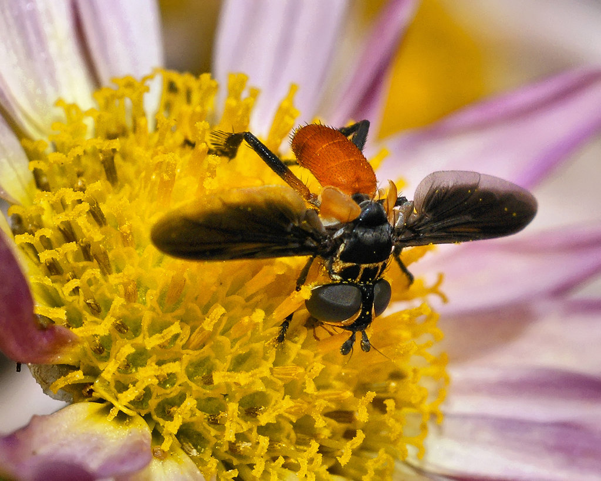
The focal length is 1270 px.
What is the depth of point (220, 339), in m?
0.056
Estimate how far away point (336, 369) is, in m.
0.059
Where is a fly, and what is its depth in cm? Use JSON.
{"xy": [340, 222], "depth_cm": 5.3}
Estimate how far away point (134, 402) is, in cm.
5.5
